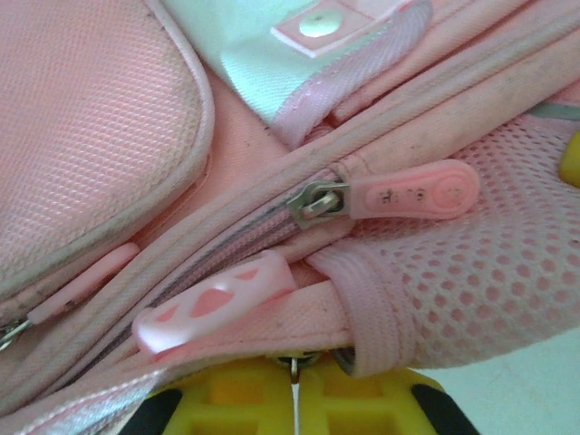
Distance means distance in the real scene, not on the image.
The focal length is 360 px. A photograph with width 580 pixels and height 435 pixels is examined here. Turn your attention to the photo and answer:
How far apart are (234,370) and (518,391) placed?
152 mm

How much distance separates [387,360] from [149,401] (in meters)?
0.04

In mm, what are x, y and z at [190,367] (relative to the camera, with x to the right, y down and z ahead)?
(-17, 27, 62)

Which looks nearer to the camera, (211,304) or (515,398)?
(211,304)

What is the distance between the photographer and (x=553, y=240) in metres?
0.07

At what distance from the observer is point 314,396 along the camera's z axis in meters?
0.06

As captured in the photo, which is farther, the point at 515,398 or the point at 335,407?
the point at 515,398

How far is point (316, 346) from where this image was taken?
0.202 ft

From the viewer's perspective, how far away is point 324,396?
61 mm

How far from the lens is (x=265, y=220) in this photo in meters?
0.08

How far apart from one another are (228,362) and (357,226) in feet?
0.13

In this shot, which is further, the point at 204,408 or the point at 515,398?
the point at 515,398

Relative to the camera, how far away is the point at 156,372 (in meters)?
0.06

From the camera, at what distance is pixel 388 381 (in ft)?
0.21

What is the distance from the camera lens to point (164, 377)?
62mm

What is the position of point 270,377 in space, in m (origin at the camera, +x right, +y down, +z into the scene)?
(-0.004, 0.031, 0.067)

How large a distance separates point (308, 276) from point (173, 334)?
0.03 meters
